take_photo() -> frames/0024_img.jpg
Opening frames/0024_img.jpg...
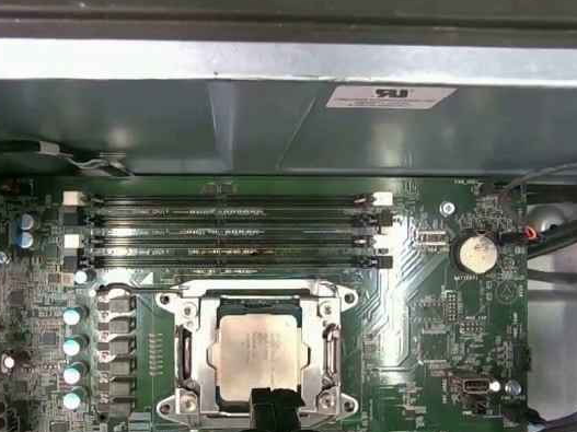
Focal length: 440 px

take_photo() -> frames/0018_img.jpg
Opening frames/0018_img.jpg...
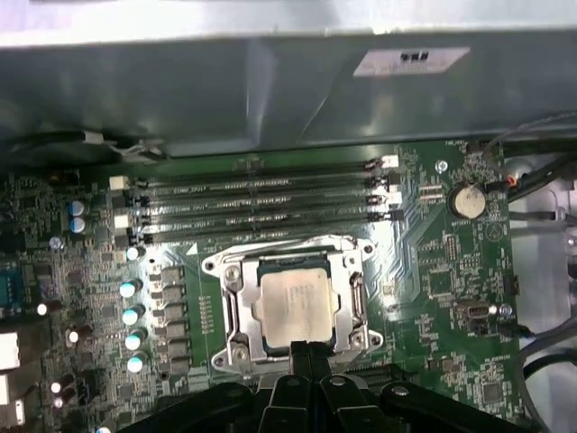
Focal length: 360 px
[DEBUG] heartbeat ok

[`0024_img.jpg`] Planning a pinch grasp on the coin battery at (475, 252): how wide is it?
23 mm
